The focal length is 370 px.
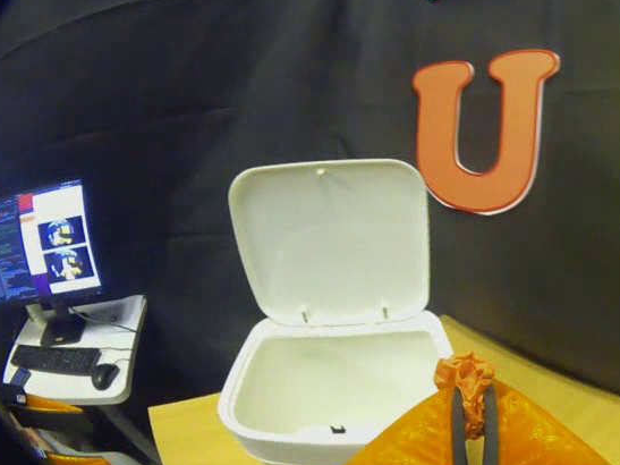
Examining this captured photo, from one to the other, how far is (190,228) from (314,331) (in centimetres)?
78.9

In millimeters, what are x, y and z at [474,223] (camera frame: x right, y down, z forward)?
(272, -16, 556)

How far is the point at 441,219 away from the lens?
63.7 cm

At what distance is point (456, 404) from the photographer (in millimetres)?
110

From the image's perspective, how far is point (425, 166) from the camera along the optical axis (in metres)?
0.638

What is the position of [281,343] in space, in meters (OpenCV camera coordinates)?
(-0.044, 0.147, 0.426)

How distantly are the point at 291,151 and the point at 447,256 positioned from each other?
47.5cm

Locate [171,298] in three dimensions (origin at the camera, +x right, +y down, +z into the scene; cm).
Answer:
(-48.3, 23.3, 113.0)

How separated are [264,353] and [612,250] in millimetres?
448

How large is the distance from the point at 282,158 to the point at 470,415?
828 mm

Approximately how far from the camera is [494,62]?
44.2 cm

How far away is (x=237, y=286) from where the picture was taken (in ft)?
3.689

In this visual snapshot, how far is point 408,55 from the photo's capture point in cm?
66.9

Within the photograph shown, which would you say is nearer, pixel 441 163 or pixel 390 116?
pixel 441 163

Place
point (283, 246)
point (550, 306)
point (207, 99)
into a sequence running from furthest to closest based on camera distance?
point (207, 99) → point (550, 306) → point (283, 246)

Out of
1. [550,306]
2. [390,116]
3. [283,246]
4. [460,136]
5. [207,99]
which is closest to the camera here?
[283,246]

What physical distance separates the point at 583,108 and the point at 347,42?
0.695 m

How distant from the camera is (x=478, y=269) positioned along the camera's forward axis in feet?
1.855

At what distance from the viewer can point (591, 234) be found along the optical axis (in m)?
0.347

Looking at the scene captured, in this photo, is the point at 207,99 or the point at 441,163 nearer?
the point at 441,163

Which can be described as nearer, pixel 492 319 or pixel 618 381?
pixel 618 381

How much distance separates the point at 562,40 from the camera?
0.326 metres

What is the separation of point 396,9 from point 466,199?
1.831 feet
